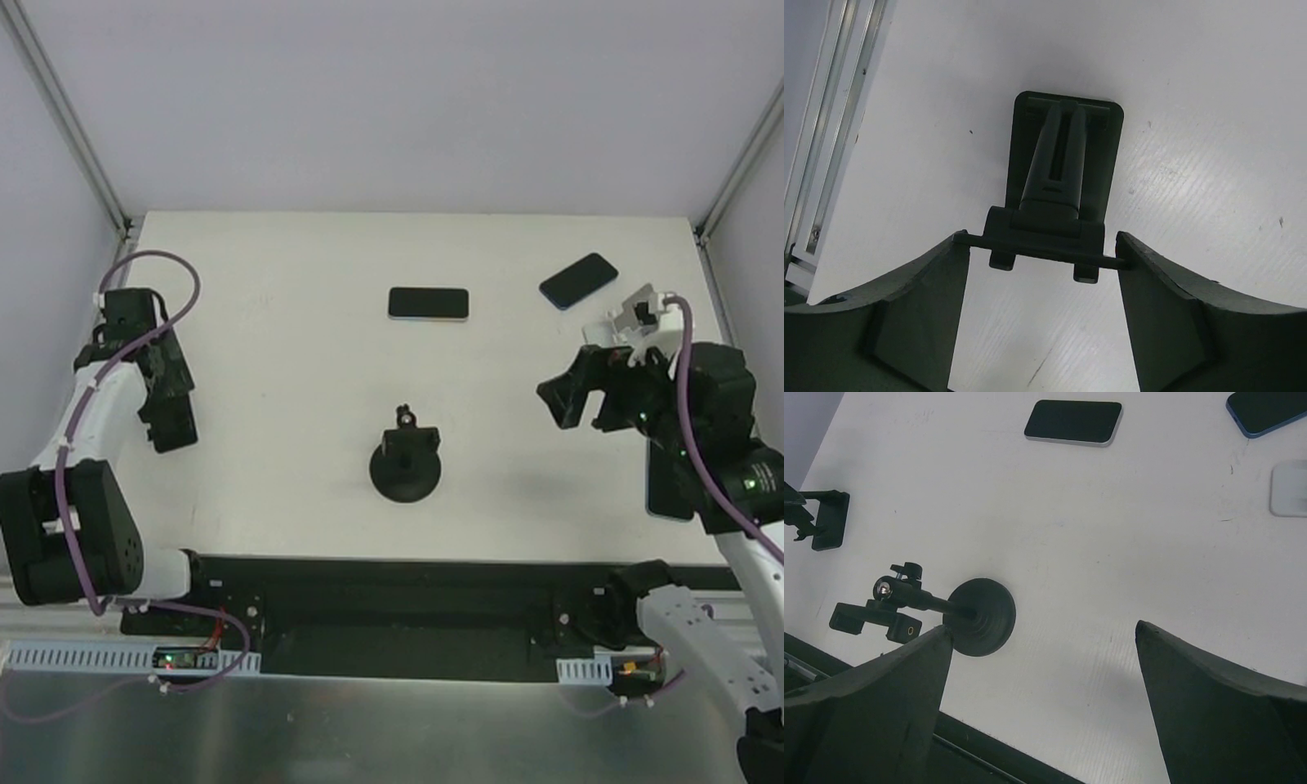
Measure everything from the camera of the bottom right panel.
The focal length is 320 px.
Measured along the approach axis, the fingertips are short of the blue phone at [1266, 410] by 13.3 in.
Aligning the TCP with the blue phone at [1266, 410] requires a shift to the right.
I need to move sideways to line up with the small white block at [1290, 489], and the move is 11.0 in to the right.
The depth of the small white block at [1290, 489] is 14.1 in.
